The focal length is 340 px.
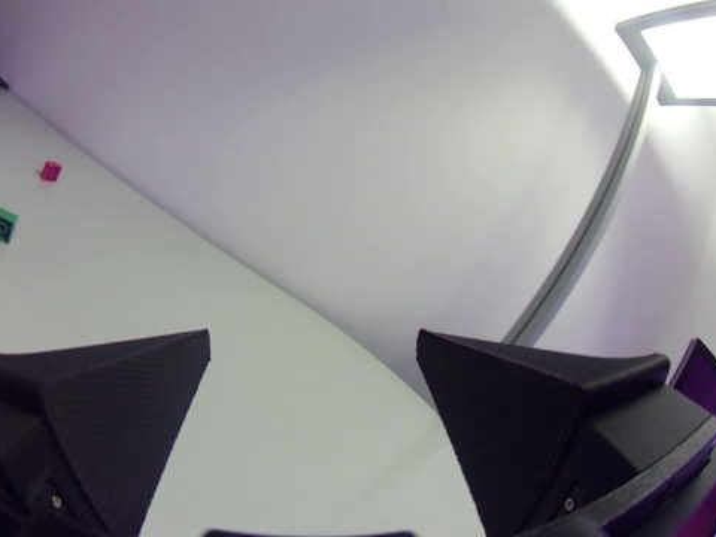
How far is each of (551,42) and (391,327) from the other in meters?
0.98

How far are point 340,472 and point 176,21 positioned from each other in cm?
96.6

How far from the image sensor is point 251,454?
0.944 feet

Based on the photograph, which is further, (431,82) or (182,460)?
(431,82)

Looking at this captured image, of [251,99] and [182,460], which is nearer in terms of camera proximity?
[182,460]

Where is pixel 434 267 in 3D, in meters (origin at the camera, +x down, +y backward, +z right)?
(-0.001, -0.851, 0.196)

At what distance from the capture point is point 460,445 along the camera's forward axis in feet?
0.29

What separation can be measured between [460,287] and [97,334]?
812mm

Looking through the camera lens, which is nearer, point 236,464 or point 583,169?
point 236,464

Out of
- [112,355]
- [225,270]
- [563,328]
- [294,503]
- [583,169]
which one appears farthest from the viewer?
[563,328]

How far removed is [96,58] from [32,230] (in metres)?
0.62

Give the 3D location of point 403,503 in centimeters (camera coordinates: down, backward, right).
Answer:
(29.4, -35.0, 6.6)

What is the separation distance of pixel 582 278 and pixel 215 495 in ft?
3.68

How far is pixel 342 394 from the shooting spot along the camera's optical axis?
1.713 ft

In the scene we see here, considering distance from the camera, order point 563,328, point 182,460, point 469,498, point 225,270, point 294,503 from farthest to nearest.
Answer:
point 563,328
point 225,270
point 469,498
point 294,503
point 182,460

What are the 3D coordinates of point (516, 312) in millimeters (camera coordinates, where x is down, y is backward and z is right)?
(134, -934, 477)

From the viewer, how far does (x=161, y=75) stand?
2.013 feet

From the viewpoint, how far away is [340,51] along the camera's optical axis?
0.67m

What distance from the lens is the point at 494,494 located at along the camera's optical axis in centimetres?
6.8

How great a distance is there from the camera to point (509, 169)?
81.5cm

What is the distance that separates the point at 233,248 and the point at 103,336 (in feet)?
1.65

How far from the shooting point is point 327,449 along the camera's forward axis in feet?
1.22

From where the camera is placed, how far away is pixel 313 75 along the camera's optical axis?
68.0 centimetres
